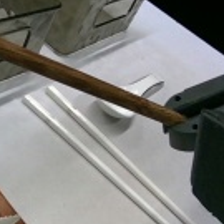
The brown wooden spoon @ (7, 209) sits 23.3 centimeters from the camera.
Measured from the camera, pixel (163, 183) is 33.2 centimeters away.
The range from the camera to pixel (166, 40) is 53.7 centimeters.
